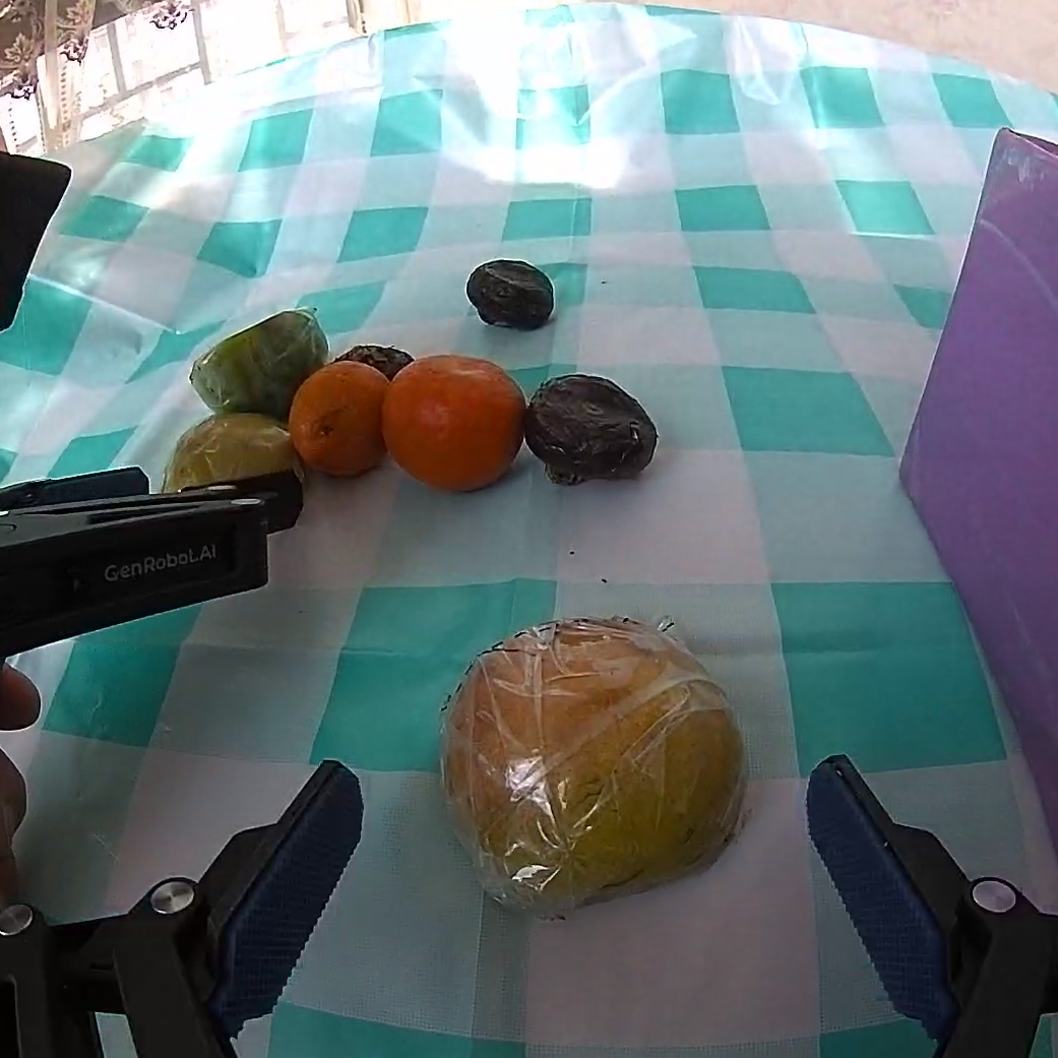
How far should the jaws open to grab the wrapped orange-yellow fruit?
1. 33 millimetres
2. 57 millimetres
2
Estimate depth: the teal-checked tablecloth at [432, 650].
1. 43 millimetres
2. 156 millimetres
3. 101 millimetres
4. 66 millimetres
2
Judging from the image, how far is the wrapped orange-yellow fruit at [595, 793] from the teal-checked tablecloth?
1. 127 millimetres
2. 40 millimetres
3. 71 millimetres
3
